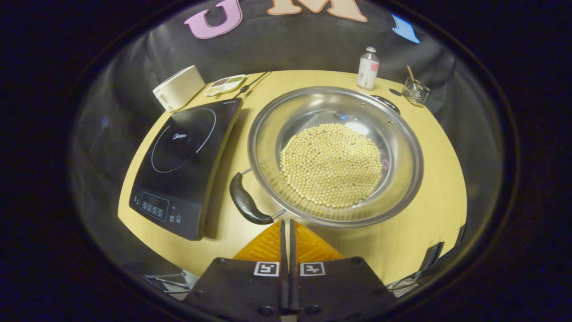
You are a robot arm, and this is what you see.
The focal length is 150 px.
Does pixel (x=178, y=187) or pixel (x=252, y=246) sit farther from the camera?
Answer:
pixel (x=178, y=187)
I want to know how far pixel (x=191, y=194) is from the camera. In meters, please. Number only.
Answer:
0.185
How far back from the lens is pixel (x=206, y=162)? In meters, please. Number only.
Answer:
0.215
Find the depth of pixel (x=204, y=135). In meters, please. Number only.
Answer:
0.250
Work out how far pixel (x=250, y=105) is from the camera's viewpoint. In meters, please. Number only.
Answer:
0.363
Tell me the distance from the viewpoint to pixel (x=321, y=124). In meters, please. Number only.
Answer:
0.285
